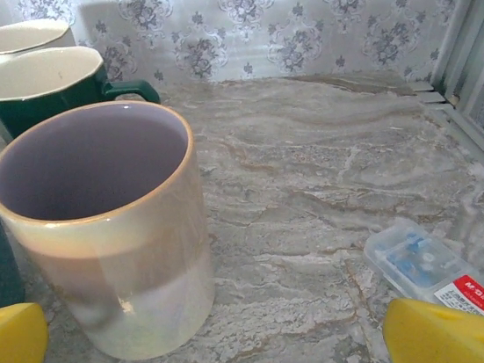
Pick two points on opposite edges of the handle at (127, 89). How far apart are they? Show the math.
Real span: about 3.5 cm
Opposite edges: (104, 87), (156, 92)
Span in pixels = sqrt((156 - 104)^2 + (92 - 87)^2) = 52 px
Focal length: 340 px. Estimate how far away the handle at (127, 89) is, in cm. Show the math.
Distance from the camera = focal length * real span / span in pixels = 340 * 3.5 / 52 = 22.9 cm
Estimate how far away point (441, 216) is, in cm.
25.1
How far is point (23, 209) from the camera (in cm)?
14.8
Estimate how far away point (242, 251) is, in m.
0.24
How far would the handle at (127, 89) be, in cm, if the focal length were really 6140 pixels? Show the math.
Distance from the camera = focal length * real span / span in pixels = 6140 * 3.5 / 52 = 413.3 cm
